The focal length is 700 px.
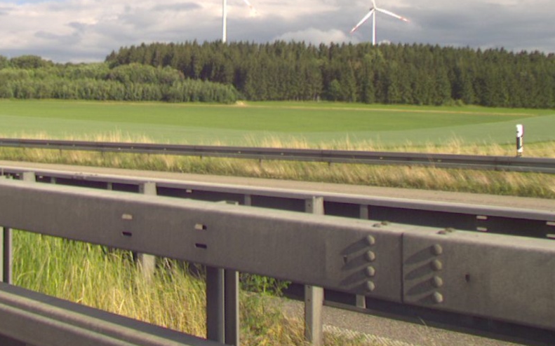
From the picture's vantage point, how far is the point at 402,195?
47.6ft

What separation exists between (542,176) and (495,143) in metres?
1.30

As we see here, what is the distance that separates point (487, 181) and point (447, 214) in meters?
4.23

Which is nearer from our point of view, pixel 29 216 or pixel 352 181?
pixel 29 216

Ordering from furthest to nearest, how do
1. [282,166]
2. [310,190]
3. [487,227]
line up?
[282,166]
[310,190]
[487,227]

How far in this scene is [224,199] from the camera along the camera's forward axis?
43.6 feet

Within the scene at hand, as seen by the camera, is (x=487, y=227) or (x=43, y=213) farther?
(x=43, y=213)

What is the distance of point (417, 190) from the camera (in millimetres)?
15963

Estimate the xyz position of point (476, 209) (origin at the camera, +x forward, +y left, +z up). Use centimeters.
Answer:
(1249, -322, -53)

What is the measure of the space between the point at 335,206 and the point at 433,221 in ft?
6.55

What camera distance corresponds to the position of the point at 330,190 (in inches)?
599

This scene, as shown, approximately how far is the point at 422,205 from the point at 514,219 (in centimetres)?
189

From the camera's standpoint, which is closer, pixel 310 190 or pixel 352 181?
pixel 310 190

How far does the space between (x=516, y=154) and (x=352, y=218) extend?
6.63 metres

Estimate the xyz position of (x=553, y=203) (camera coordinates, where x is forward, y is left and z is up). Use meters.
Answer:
(13.69, -4.81, -0.48)

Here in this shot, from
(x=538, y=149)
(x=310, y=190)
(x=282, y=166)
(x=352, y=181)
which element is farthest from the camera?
(x=282, y=166)

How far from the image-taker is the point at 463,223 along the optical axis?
10903 mm

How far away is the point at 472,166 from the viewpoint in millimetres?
15877

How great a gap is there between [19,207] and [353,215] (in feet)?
18.4

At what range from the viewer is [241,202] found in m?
13.0

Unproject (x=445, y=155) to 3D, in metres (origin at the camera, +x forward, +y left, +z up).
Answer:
(17.83, -3.94, 0.46)

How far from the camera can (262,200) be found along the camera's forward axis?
1308cm

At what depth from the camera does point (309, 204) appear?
12.8 meters
